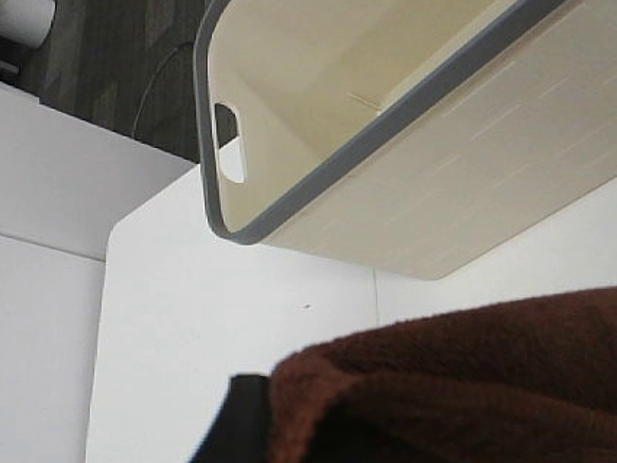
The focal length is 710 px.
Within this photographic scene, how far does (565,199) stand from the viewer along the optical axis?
1.754ft

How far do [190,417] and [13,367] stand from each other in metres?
0.33

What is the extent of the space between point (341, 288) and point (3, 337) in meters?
0.58

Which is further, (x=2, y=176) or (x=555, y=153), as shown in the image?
(x=2, y=176)

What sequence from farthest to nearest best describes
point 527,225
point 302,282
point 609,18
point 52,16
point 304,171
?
point 52,16, point 302,282, point 304,171, point 527,225, point 609,18

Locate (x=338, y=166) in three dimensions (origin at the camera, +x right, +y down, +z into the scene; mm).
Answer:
(19, -40, 444)

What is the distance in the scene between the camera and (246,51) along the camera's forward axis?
2.092 ft

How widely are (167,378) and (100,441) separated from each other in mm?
185

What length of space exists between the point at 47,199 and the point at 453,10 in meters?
0.80

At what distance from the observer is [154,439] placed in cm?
90.1

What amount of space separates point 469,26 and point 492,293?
253 mm

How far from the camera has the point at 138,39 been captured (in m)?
3.17

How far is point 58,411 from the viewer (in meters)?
1.03

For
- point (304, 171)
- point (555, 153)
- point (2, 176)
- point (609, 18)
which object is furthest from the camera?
point (2, 176)

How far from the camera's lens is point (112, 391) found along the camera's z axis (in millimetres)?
1025

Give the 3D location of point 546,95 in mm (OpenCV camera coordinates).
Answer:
(136, -78, 422)

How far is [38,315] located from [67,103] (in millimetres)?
2887

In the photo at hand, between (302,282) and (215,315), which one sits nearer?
(302,282)

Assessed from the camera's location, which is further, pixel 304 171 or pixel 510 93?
pixel 304 171

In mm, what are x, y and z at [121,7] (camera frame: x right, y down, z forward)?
(-904, -1079, 3437)

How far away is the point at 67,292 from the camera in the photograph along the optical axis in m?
1.12

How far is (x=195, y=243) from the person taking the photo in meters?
0.95

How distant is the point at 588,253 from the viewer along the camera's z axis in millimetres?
523
